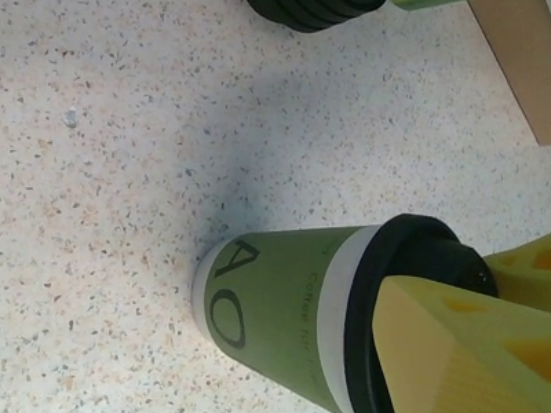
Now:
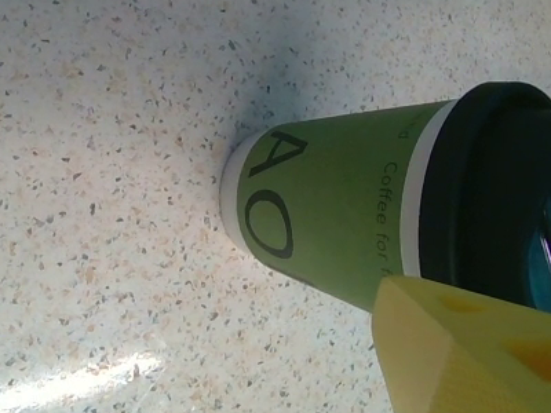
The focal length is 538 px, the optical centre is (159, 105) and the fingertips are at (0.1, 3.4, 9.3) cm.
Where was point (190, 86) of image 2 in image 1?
[153, 211]
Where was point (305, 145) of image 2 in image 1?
[257, 253]
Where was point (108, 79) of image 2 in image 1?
[82, 214]
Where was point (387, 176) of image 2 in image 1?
[310, 284]
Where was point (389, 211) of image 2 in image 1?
[310, 311]
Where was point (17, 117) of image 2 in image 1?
[6, 254]
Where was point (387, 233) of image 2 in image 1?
[308, 329]
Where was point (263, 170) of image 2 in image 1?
[225, 272]
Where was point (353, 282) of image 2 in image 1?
[296, 375]
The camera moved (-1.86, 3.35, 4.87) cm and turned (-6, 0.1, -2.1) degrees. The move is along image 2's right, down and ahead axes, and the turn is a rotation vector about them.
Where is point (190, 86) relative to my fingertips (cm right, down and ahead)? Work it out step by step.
Same point in image 1: (153, 211)
Lens distortion: small
Corrected for the turn = (153, 211) rotated by (6, -0.1, 2.1) degrees = (149, 153)
Disparity in y = 153 − 86 = 67 px
Pixels from centre = 153 − 105 = 48 px
Depth = (focal length × move down − pixels from centre × move ahead) ÷ disparity = (538 × 3.35 − 48 × 4.87) ÷ 67 = (1802.3 − 233.76) ÷ 67 = 1568.54 ÷ 67 = 23.4 cm
Right of the camera = (x − centre x) × depth ÷ focal length = (190 − 159) × 23.4 ÷ 538 = 1.3 cm
Down from the camera = (y − centre y) × depth ÷ focal length = (86 − 105) × 23.4 ÷ 538 = -0.8 cm
From the fingertips = (right, down, depth) − fingertips = (1.3, -0.8, 23.4) − (0.1, 3.4, 9.3) = (1.2, -4.2, 14.1) cm
Between the fingers? no
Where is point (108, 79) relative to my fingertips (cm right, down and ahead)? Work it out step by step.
Same point in image 1: (82, 214)
Lens distortion: small
Corrected for the turn = (82, 214) rotated by (6, -0.1, 2.1) degrees = (79, 154)
Disparity in y = 154 − 79 = 75 px
Pixels from centre = 154 − 105 = 49 px
Depth = (focal length × move down − pixels from centre × move ahead) ÷ disparity = (538 × 3.35 − 49 × 4.87) ÷ 75 = (1802.3 − 238.63) ÷ 75 = 1563.67 ÷ 75 = 20.8 cm
Right of the camera = (x − centre x) × depth ÷ focal length = (108 − 159) × 20.8 ÷ 538 = -2.0 cm
Down from the camera = (y − centre y) × depth ÷ focal length = (79 − 105) × 20.8 ÷ 538 = -1.0 cm
From the fingertips = (right, down, depth) − fingertips = (-2.0, -1.0, 20.8) − (0.1, 3.4, 9.3) = (-2.1, -4.4, 11.5) cm
Between the fingers? no
